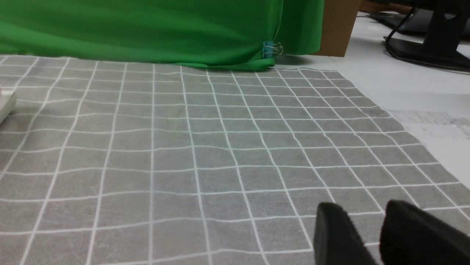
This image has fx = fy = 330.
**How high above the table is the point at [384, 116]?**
Roughly 0 mm

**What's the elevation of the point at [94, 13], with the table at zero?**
Roughly 73 mm

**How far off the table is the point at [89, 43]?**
Roughly 22 mm

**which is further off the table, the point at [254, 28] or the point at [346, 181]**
The point at [254, 28]

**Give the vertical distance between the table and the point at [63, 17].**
Roughly 62 mm

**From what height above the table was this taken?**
Roughly 221 mm

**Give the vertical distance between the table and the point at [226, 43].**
Roughly 43 mm

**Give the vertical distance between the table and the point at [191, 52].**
Roughly 21 mm

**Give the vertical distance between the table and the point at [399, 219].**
Roughly 146 mm

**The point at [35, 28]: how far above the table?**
Roughly 40 mm

